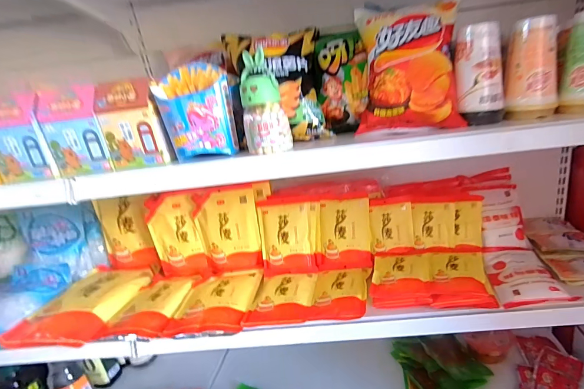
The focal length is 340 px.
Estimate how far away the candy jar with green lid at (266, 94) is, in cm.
49.1
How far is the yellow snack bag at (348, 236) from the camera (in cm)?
73.4
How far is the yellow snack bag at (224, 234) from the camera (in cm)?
73.9
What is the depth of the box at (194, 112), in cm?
51.9
